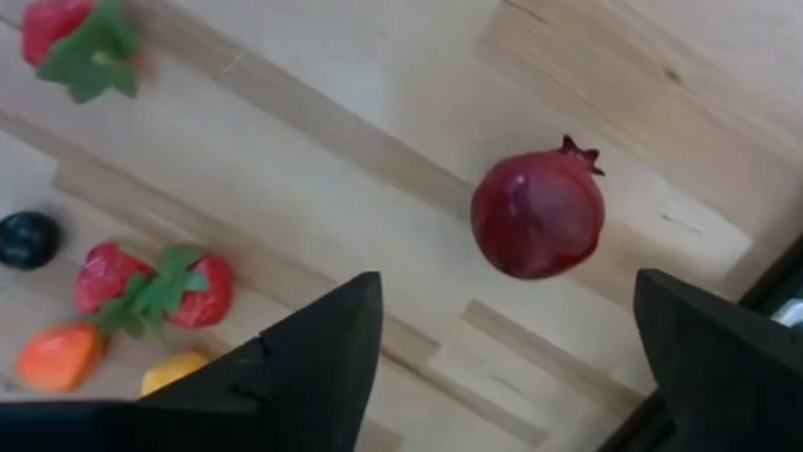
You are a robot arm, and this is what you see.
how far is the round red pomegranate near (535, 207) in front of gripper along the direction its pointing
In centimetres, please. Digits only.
5
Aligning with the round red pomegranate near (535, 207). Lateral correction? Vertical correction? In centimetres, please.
right 1, up 0
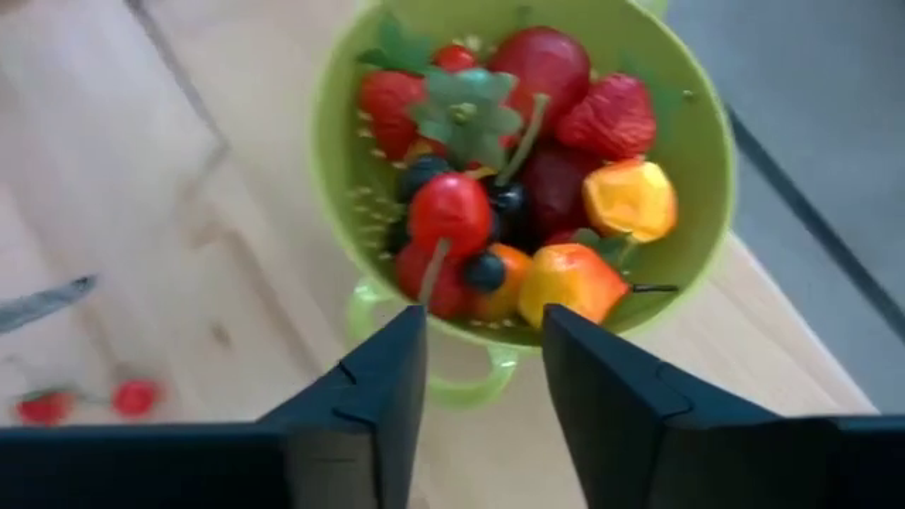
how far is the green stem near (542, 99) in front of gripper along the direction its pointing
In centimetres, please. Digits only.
8
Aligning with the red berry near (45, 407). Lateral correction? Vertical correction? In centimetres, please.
left 27, down 14
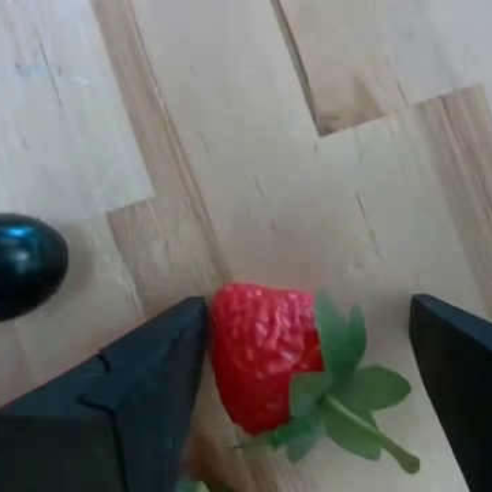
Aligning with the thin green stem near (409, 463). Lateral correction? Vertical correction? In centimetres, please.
right 2, down 3
